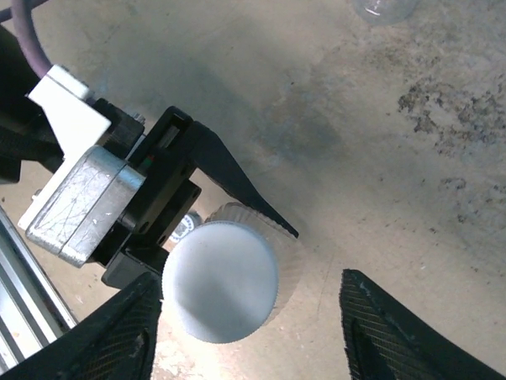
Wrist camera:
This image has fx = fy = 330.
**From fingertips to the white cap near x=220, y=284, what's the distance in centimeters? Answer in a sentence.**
Distance is 1.6 cm.

